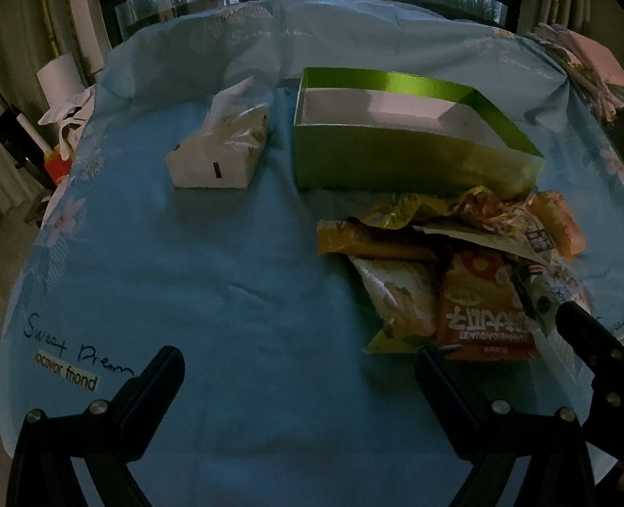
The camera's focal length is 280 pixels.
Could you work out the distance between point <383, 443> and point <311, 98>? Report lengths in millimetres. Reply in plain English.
It comes to 405 mm.
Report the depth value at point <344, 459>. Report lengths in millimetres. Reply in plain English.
I'd estimate 125 mm.
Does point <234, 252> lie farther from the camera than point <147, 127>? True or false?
false
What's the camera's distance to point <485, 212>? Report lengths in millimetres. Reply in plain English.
221 mm from the camera.
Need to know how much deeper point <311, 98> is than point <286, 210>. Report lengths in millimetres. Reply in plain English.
Roughly 104 mm.
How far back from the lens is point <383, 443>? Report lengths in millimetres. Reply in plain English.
Depth: 130 mm.
